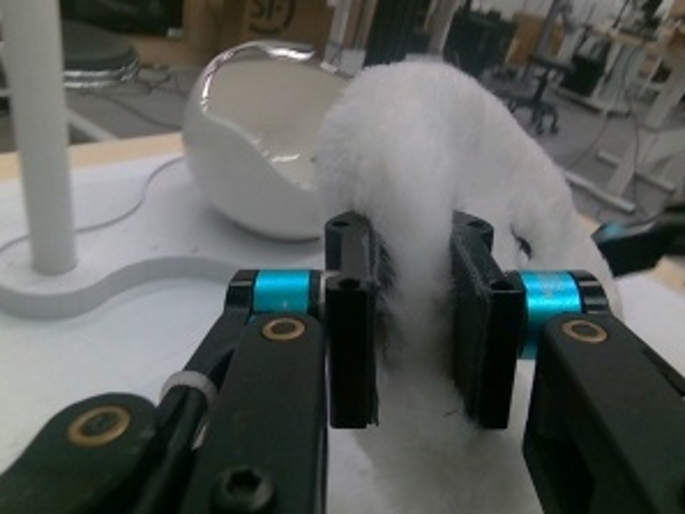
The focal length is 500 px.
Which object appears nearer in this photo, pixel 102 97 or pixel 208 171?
pixel 208 171

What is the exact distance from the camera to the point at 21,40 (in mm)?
199

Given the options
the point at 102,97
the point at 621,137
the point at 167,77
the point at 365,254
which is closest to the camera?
the point at 365,254

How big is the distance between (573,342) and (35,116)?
23.2 cm

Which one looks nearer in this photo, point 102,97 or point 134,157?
point 134,157

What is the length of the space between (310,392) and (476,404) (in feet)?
0.129

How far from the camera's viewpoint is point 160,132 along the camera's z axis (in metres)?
2.027

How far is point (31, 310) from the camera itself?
0.246 meters

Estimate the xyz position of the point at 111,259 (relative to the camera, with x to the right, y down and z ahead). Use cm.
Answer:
(-12.5, 0.1, 27.7)

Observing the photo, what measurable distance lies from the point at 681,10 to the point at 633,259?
3498 millimetres

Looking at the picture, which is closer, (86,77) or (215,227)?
(215,227)

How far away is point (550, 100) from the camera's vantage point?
3.949 m

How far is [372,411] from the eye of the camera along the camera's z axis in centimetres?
9.1

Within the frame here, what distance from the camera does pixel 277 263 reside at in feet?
1.005

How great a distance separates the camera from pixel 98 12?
2340mm

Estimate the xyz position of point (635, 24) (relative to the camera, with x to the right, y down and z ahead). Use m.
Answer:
(1.706, -1.356, 2.818)

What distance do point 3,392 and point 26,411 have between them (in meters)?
0.015

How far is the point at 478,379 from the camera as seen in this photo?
86 mm

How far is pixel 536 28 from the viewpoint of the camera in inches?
145.39

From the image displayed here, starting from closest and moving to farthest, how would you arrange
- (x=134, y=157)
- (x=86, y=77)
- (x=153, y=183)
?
(x=153, y=183)
(x=134, y=157)
(x=86, y=77)

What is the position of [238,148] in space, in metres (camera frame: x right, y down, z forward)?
(-0.055, -0.058, 0.269)

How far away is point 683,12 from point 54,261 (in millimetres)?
3569

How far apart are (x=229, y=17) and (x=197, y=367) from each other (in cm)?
281.2
